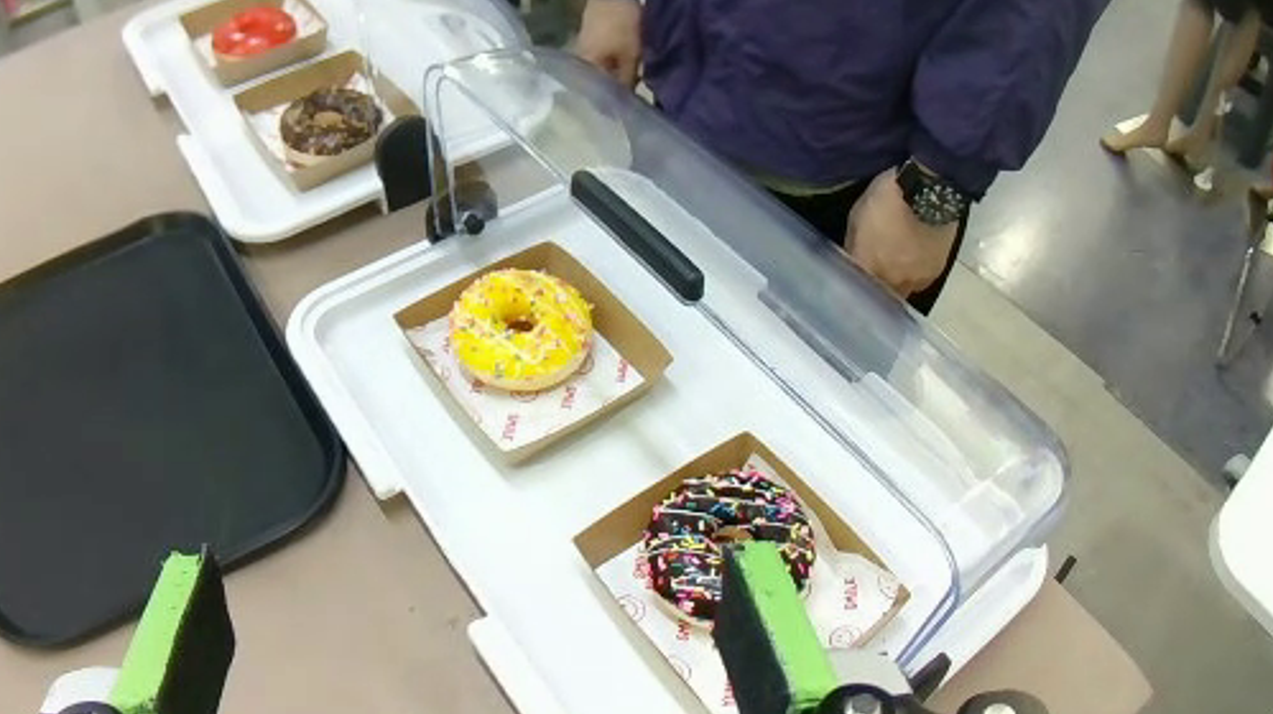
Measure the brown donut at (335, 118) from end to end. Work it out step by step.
Physical span: about 8.9 cm
Endpoints: (284, 144), (373, 100)
Span in pixels = sqrt((373 - 284)^2 + (144 - 100)^2) = 99 px
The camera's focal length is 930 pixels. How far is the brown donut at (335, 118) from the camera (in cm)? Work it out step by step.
Depth = focal length * physical span / span in pixels = 930 * 8.9 / 99 = 83.6 cm
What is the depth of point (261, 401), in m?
0.60
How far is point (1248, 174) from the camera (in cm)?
199.2
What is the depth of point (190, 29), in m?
0.95
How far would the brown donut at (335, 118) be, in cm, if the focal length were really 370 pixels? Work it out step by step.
Depth = focal length * physical span / span in pixels = 370 * 8.9 / 99 = 33.3 cm
